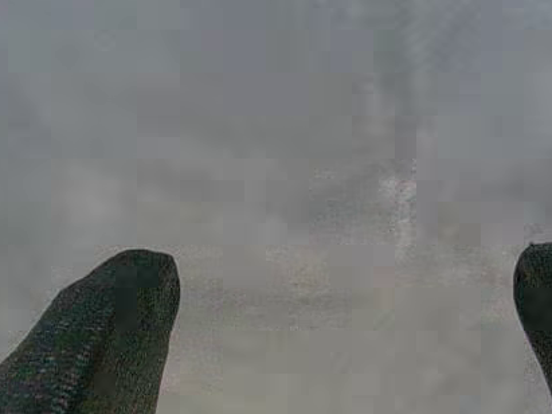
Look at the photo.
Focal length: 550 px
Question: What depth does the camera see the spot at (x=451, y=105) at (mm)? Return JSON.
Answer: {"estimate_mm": 211}

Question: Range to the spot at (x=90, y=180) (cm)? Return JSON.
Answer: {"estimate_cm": 24.7}

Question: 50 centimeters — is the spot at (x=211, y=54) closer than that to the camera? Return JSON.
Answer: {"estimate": true}

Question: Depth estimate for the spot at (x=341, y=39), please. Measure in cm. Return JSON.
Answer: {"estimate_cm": 19.7}

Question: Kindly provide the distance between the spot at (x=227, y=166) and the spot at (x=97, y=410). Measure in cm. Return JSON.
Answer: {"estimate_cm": 17.7}

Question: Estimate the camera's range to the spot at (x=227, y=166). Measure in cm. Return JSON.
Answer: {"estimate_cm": 23.7}

